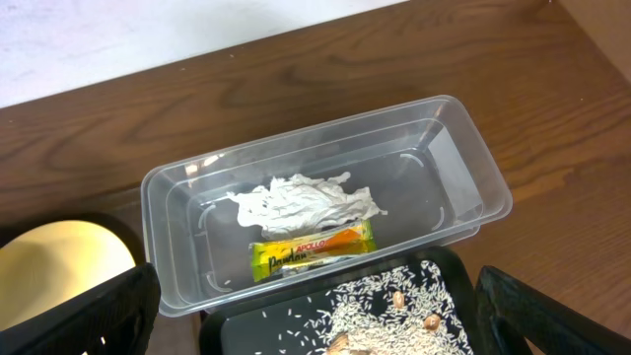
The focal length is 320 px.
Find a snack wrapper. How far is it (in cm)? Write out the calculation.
Pixel: (283, 256)
Opposite edges: (251, 262), (371, 236)
Span in pixels = sqrt((371 - 251)^2 + (262 - 236)^2) = 123 px
Real span: about 13.4 cm
Distance from the camera = focal length * real span / span in pixels = 320 * 13.4 / 123 = 34.9 cm
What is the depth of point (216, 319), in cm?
34.0
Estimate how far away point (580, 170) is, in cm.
41.6
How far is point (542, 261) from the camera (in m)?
0.371
